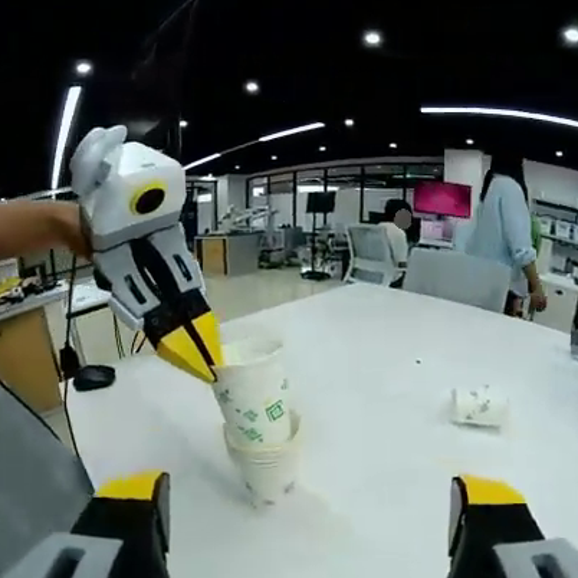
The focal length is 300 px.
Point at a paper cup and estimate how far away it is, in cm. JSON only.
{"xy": [250, 387], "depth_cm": 21.7}
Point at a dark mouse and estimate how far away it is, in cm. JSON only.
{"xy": [91, 378], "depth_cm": 47.9}
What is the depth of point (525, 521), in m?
0.058
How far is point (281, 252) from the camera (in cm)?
568.9
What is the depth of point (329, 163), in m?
5.477
